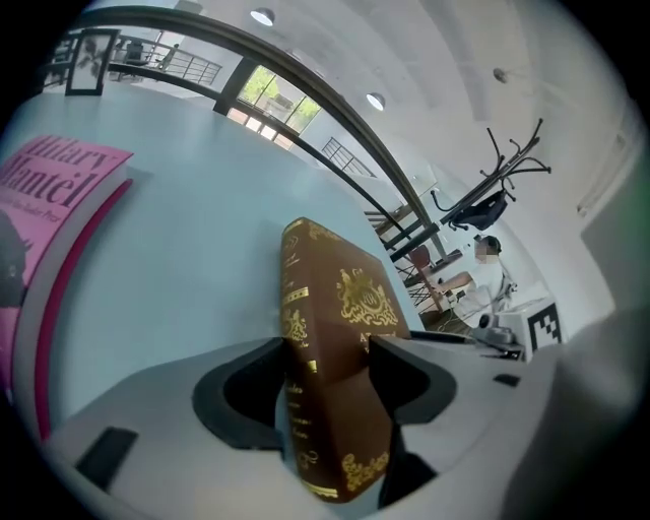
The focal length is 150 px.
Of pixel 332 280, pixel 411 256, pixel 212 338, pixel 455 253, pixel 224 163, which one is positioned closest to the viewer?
pixel 212 338

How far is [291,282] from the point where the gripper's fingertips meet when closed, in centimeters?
5.3

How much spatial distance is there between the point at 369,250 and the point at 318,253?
27.7 centimetres

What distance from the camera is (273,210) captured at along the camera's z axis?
0.681 feet

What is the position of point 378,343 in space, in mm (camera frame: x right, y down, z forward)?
(34, 55, 91)

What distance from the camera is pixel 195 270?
9.5 cm

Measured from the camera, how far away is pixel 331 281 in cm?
13.3

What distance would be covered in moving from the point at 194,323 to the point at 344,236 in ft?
0.981

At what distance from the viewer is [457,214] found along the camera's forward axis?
54.2cm

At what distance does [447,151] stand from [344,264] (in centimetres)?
409.2

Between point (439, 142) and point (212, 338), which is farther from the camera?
point (439, 142)

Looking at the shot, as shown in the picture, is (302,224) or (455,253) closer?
(302,224)

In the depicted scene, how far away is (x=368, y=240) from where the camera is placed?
0.439 m

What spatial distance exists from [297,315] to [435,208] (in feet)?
16.885

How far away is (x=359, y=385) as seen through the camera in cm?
9.9

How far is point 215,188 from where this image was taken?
0.151 m

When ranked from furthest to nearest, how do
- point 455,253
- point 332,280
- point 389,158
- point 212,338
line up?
1. point 455,253
2. point 389,158
3. point 332,280
4. point 212,338

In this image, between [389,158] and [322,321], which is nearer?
[322,321]

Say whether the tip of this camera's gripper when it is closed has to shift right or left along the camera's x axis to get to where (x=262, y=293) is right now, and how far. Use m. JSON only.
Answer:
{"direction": "left", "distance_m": 0.065}

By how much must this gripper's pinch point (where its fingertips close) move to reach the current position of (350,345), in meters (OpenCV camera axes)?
(0.011, 0.015, 0.002)

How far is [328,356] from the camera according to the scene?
9.9 cm

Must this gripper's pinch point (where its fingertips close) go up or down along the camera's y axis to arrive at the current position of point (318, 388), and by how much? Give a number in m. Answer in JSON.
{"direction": "down", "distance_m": 0.033}

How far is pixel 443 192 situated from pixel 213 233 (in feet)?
17.515

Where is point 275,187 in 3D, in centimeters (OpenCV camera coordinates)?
(-9.3, -13.1, 25.0)

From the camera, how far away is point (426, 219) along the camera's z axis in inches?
42.50

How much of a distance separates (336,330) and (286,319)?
40 millimetres

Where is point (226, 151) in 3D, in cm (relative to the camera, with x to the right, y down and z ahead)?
(-17.9, -19.4, 20.9)
